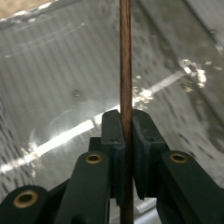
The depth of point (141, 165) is 8 centimetres.
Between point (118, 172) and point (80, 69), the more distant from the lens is point (80, 69).
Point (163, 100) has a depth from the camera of 23 centimetres.
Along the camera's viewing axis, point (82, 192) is 6 centimetres out.
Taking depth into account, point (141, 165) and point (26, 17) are 24 centimetres apart.
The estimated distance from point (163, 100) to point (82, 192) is 19 centimetres.
